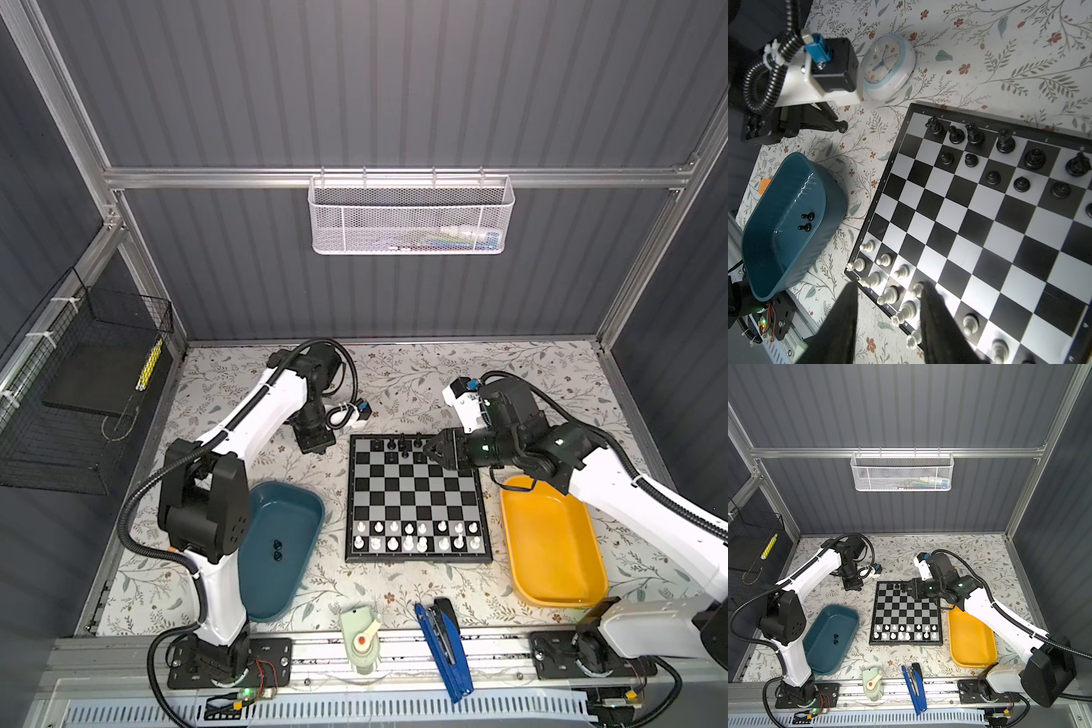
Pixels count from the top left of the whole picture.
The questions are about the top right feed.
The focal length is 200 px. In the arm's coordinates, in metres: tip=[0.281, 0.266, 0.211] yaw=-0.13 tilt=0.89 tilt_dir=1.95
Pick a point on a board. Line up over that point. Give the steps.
Board: pixel (1027, 221)
Where the gripper would land: (966, 259)
Gap right in the picture ≈ 0.068 m
Gap up in the picture ≈ 0.039 m
Picture right, in the arm's axes = (cos(yaw), sin(yaw)) = (cos(-0.13), sin(-0.13)) = (0.992, -0.130)
Picture up, in the arm's axes = (-sin(yaw), cos(yaw)) = (0.130, 0.992)
Move = gap right * picture right + gap up * picture up = 0.068 * (0.992, -0.130) + 0.039 * (0.130, 0.992) = (0.073, 0.030) m
Target = tip + move = (0.281, 0.266) + (0.073, 0.030) = (0.354, 0.296) m
Distance to move = sqrt(0.073^2 + 0.030^2) = 0.079 m
Lined up to begin with (within 0.02 m)? 0.079 >= 0.02, so no
